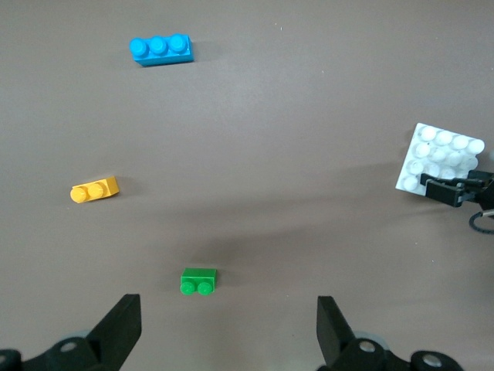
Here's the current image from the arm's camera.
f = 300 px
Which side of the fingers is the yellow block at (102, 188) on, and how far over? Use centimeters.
Left: 24.5cm
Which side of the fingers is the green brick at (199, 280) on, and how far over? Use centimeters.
Left: 8.3cm
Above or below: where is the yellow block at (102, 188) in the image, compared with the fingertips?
Above
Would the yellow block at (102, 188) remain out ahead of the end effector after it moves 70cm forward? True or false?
False
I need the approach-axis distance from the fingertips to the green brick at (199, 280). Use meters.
About 0.380m
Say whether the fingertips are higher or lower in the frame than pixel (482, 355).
Higher
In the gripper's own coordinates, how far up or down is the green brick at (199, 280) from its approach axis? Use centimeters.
Down: 14.1cm
